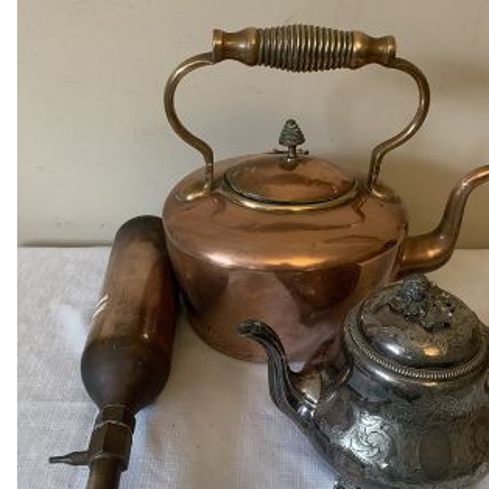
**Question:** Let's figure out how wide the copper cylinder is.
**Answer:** 6.8 cm

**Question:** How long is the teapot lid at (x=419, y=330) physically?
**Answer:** 9.7 cm

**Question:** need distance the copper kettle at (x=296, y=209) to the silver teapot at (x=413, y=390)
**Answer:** 20.1 cm

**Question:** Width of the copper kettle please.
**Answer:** 27.9 cm

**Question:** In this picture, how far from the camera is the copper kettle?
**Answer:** 78.2 cm

